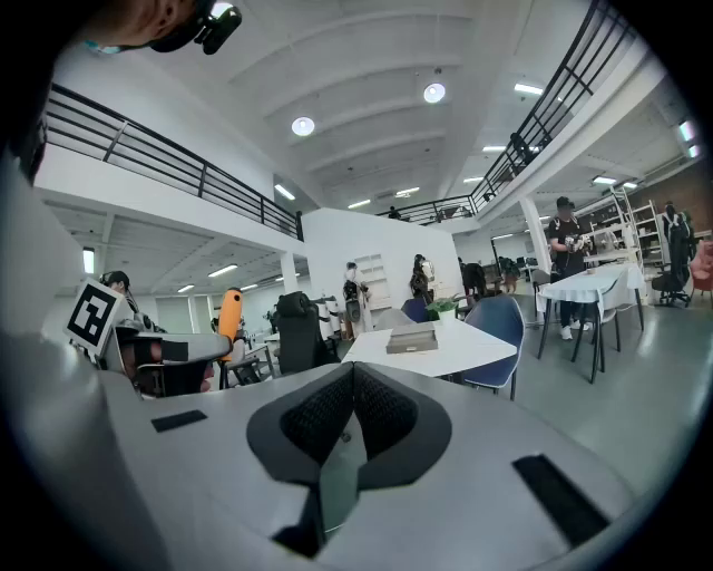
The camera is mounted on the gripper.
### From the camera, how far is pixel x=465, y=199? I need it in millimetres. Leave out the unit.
5143

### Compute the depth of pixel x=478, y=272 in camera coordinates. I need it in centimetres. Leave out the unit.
288.3

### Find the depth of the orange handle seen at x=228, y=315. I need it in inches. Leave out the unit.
7.3

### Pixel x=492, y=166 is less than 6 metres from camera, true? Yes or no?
yes

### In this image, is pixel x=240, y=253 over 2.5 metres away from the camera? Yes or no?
yes

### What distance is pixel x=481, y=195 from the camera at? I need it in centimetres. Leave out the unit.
439.1

